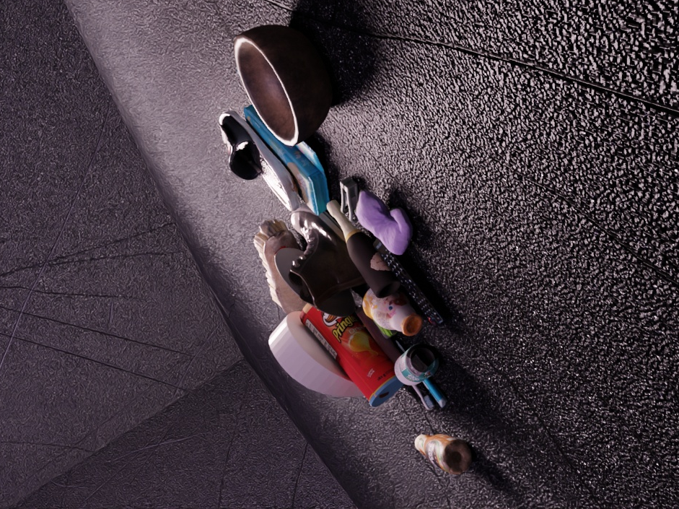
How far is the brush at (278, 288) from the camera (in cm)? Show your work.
Edge pixels: (267, 219), (297, 310)
True span parallel to the image plane ≈ 20.9 cm
Span in the image = sqrt((297 - 267)^2 + (310 - 219)^2) = 96 px
Focal length ≈ 660 px
Depth = focal length * true span / span in the image = 660 * 20.9 / 96 = 143.7 cm
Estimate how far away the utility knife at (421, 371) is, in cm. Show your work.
Edge pixels: (417, 344), (429, 409)
True span parallel to the image plane ≈ 11.6 cm
Span in the image = sqrt((429 - 417)^2 + (409 - 344)^2) = 66 px
Depth = focal length * true span / span in the image = 660 * 11.6 / 66 = 116.0 cm
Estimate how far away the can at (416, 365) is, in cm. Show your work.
Edge pixels: (396, 377), (435, 352)
True span parallel to the image plane ≈ 7.6 cm
Span in the image = sqrt((435 - 396)^2 + (377 - 352)^2) = 46 px
Depth = focal length * true span / span in the image = 660 * 7.6 / 46 = 109.0 cm
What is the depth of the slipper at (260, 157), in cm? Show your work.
Edge pixels: (218, 118), (296, 209)
True span parallel to the image plane ≈ 21.2 cm
Span in the image = sqrt((296 - 218)^2 + (209 - 118)^2) = 120 px
Depth = focal length * true span / span in the image = 660 * 21.2 / 120 = 116.6 cm
